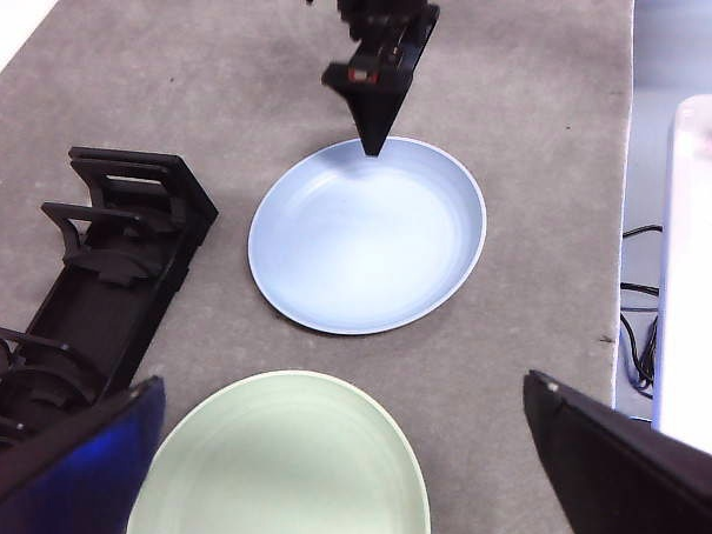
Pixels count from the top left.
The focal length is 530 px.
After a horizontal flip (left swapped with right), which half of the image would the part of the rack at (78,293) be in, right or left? Right
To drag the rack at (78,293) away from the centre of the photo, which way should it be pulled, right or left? Left
